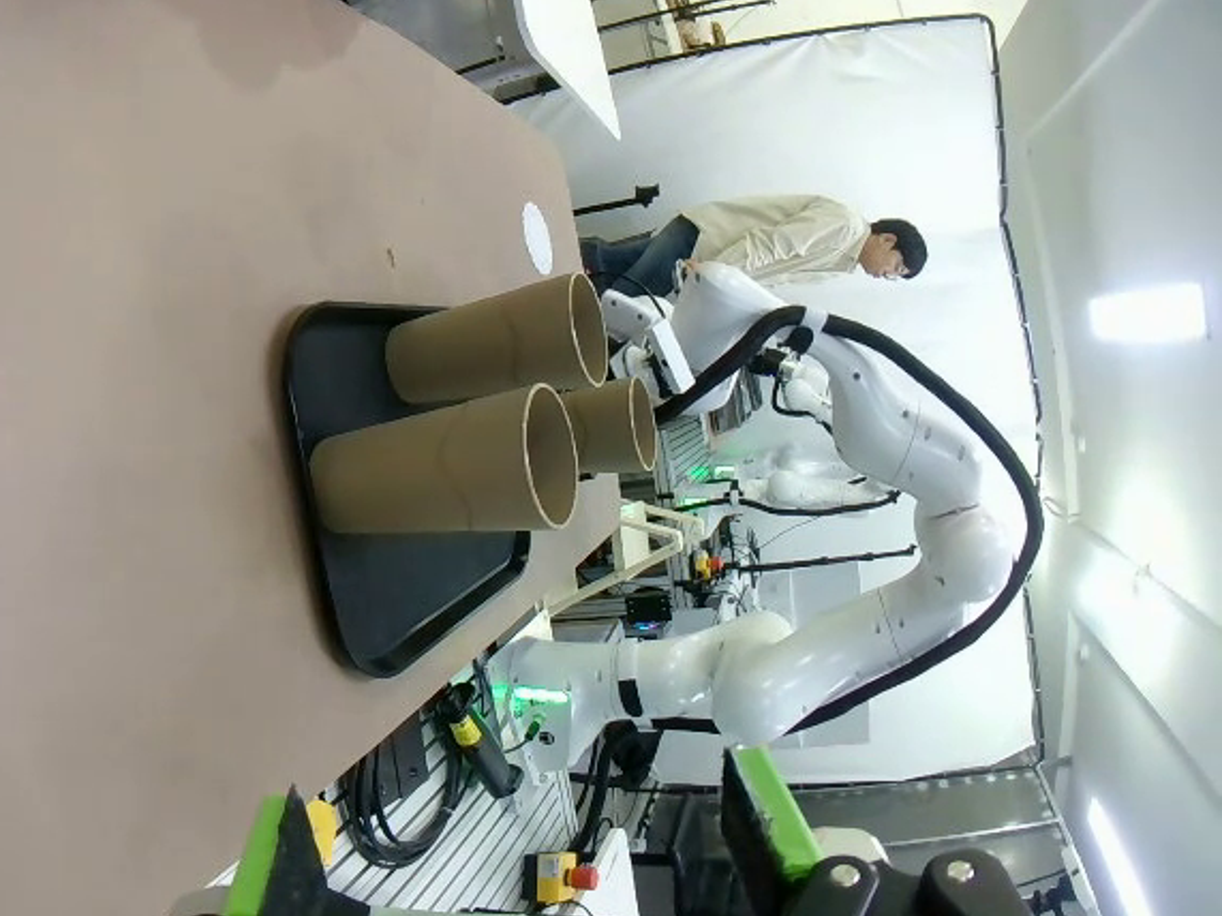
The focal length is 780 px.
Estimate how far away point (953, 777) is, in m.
3.18
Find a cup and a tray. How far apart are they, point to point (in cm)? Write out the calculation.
Cup: at (529, 334), depth ≈ 51.8 cm
Tray: at (401, 591), depth ≈ 57.5 cm
Difference across the image ≈ 20.5 cm
Depth difference = 57.5 - 51.8 = 5.7 cm
Distance = √(difference across the image² + depth difference²) = √(20.5² + 5.7²) = 21.3 cm
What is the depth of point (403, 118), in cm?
64.2
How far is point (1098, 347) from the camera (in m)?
2.55
